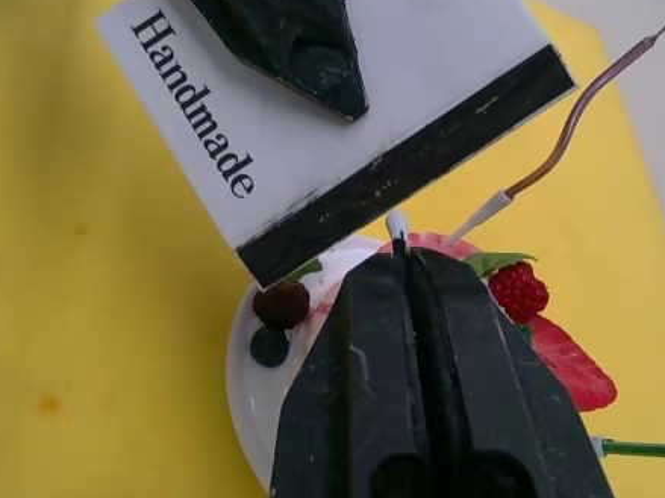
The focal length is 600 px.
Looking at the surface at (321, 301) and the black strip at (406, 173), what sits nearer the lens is the black strip at (406, 173).
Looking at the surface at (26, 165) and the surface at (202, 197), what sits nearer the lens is the surface at (202, 197).
